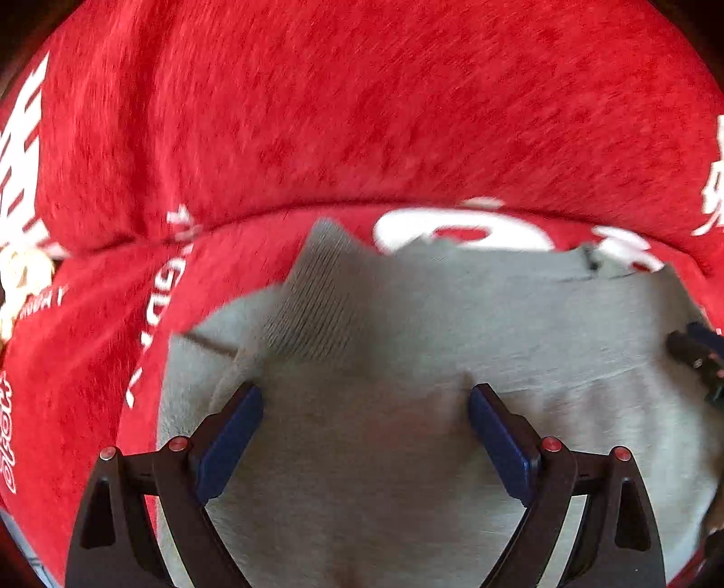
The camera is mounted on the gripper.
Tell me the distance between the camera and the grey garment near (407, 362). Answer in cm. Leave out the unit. 13.2
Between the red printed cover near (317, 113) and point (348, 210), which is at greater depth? point (348, 210)
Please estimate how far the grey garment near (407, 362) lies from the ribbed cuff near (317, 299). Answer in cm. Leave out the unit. 5.4
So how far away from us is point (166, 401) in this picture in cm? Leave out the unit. 11.6
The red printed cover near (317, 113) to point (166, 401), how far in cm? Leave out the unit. 16.8
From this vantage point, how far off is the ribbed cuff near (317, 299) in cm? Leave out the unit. 13.8
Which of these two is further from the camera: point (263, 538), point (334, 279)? point (334, 279)
